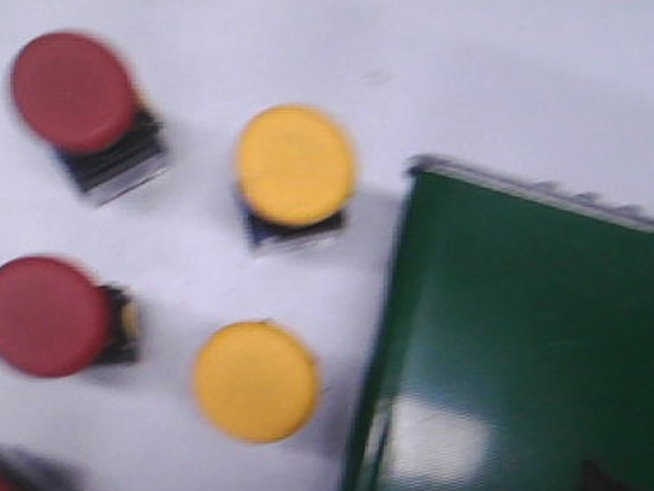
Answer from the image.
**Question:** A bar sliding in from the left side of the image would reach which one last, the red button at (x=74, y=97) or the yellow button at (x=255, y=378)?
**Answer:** the yellow button

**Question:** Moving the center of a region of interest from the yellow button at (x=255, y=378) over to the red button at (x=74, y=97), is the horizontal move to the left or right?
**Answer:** left

